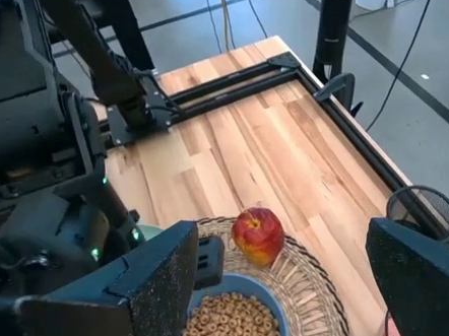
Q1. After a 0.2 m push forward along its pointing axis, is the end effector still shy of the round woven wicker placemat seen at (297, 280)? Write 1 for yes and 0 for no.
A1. 1

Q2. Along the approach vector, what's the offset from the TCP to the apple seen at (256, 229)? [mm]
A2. That'd be 301 mm.

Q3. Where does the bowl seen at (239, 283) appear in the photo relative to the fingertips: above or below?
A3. The bowl seen at (239, 283) appears below the fingertips in the photo.

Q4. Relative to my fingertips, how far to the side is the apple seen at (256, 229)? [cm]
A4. Best guess: 1 cm to the left.

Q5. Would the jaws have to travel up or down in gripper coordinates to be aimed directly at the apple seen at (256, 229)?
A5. In the gripper's own frame, the vertical direction toward the apple seen at (256, 229) is down.

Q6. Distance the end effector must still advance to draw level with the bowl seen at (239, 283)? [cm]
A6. Close to 26 cm.

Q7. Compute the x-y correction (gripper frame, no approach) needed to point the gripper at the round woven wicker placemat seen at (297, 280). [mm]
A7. The sideways and vertical offset from the gripper's axis to the round woven wicker placemat seen at (297, 280) is 51 mm to the right and 271 mm down.

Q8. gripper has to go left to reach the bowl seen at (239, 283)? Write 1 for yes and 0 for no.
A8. 1

